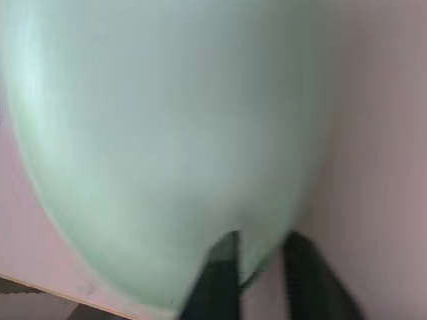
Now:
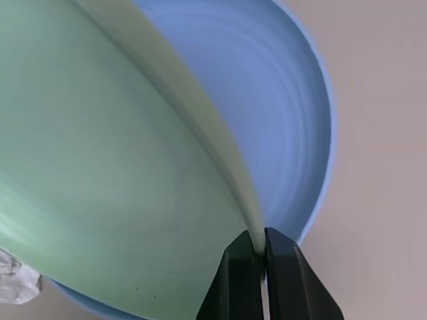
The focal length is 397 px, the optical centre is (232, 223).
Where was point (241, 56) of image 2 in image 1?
out of view
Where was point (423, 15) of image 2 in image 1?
out of view
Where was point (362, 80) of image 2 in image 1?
out of view
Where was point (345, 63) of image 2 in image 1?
out of view
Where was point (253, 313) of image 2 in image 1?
on the gripper
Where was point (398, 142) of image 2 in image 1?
out of view
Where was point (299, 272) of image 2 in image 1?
on the gripper
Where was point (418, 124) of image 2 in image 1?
out of view
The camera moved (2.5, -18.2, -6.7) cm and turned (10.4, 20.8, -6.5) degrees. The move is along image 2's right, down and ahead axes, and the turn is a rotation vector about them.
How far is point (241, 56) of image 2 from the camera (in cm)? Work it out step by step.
In image 1: out of view, so can't triangulate
Depth by eye ≈ 21.3 cm
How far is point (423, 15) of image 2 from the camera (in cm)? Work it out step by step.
In image 1: out of view, so can't triangulate
Depth by eye ≈ 18.6 cm
